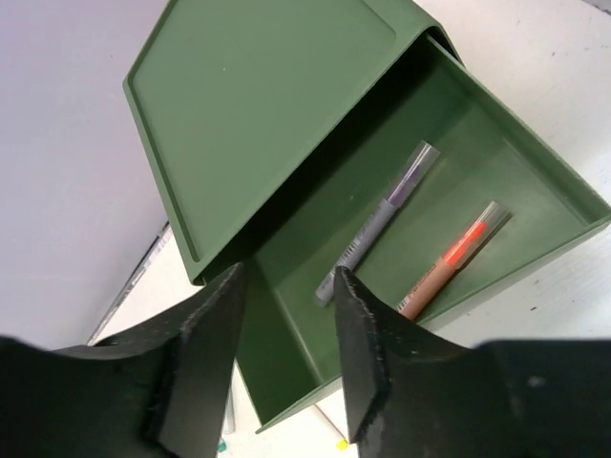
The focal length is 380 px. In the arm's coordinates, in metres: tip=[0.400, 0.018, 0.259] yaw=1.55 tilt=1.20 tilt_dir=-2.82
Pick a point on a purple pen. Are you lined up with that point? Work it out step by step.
Purple pen: pixel (425, 155)
Going straight down, the gripper lands at: (396, 285)
Gap right in the picture ≈ 0.023 m
Gap up in the picture ≈ 0.073 m
Picture right, in the arm's axes = (cos(yaw), sin(yaw)) = (cos(1.55), sin(1.55)) = (0.021, 1.000)
Picture up, in the arm's axes = (-sin(yaw), cos(yaw)) = (-1.000, 0.021)
Move = gap right * picture right + gap up * picture up = 0.023 * (0.021, 1.000) + 0.073 * (-1.000, 0.021) = (-0.073, 0.025) m
Goal = tip + move = (0.400, 0.018) + (-0.073, 0.025) = (0.327, 0.043) m
Distance to move = sqrt((-0.073)^2 + 0.025^2) = 0.077 m
Lined up (within 0.02 m)? 0.077 >= 0.02, so no
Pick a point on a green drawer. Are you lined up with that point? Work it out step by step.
Green drawer: pixel (281, 112)
Going straight down, the gripper lands at: (396, 285)
Gap right in the picture ≈ -0.026 m
Gap up in the picture ≈ 0.087 m
Picture right, in the arm's axes = (cos(yaw), sin(yaw)) = (cos(1.55), sin(1.55)) = (0.021, 1.000)
Picture up, in the arm's axes = (-sin(yaw), cos(yaw)) = (-1.000, 0.021)
Move = gap right * picture right + gap up * picture up = -0.026 * (0.021, 1.000) + 0.087 * (-1.000, 0.021) = (-0.088, -0.024) m
Goal = tip + move = (0.400, 0.018) + (-0.088, -0.024) = (0.312, -0.006) m
Distance to move = sqrt((-0.088)^2 + (-0.024)^2) = 0.091 m
Lined up (within 0.02 m)? 0.091 >= 0.02, so no
